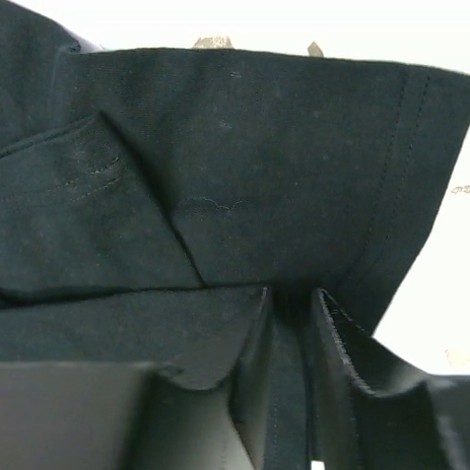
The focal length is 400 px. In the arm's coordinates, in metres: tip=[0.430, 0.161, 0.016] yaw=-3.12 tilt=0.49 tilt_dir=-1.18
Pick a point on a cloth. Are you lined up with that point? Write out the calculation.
Cloth: at (127, 173)
Where the gripper would land: (290, 297)
Error right in the picture ≈ -0.055 m
Error up in the picture ≈ 0.046 m
Picture right, in the arm's axes = (cos(yaw), sin(yaw)) = (cos(-3.12), sin(-3.12)) = (-1.000, -0.022)
Picture up, in the arm's axes = (-sin(yaw), cos(yaw)) = (0.022, -1.000)
Move = error right × picture right + error up × picture up = -0.055 × (-1.000, -0.022) + 0.046 × (0.022, -1.000) = (0.056, -0.045) m
Target = tip + move = (0.430, 0.161) + (0.056, -0.045) = (0.486, 0.116) m
Distance to move = √(0.056² + (-0.045)²) = 0.072 m
Lined up (within 0.02 m)? 0.072 ≥ 0.02, so no
